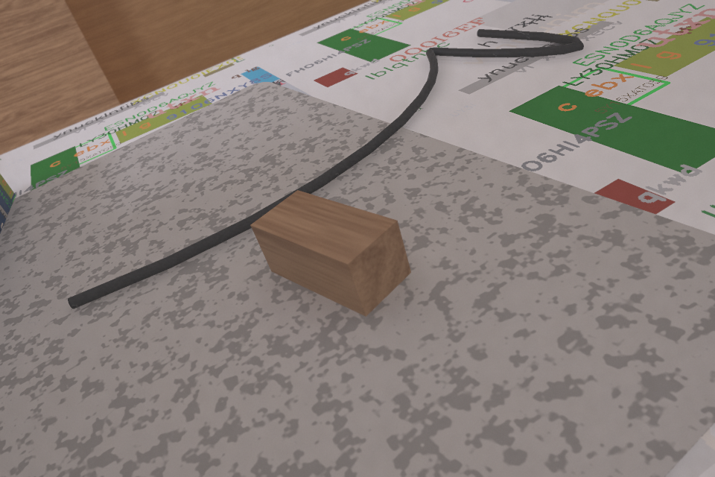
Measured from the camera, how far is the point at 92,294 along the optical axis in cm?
23.7

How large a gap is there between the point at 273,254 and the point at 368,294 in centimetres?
4.5

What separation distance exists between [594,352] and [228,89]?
0.351 metres

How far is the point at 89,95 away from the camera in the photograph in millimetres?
2236

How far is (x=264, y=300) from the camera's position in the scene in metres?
0.210

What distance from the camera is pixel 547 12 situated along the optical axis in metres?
0.382

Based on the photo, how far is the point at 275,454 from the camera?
154 millimetres

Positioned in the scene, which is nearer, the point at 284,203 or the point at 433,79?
the point at 284,203

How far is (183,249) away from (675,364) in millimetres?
189

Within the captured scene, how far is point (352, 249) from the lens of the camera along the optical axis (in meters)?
0.181

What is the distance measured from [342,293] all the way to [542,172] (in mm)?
101

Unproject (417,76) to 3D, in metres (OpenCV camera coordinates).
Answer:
(0.037, -0.101, 0.350)

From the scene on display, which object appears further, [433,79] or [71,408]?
[433,79]

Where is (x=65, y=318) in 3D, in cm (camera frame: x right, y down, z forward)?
(-12.2, 3.4, 23.5)

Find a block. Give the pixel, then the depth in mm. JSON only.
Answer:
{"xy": [334, 250], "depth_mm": 183}

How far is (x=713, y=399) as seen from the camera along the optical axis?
13.5 cm

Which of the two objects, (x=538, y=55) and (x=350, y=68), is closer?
(x=538, y=55)

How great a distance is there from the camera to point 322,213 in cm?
20.3
